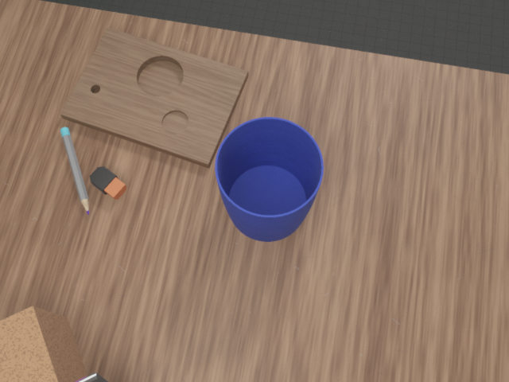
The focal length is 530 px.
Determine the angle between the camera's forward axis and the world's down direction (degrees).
20
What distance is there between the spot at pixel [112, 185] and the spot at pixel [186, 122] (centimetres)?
11.0
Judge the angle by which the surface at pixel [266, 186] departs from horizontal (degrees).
0
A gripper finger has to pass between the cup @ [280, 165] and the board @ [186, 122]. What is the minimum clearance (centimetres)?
3.2
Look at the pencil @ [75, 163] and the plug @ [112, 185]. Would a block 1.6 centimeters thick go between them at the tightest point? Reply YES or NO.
NO
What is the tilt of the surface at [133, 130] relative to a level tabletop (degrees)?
0
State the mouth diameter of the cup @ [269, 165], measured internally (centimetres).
9.4
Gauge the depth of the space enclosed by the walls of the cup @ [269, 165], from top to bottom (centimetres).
10.1
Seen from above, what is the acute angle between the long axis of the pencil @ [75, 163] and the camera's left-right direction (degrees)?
69
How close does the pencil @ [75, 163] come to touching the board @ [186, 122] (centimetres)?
1.0
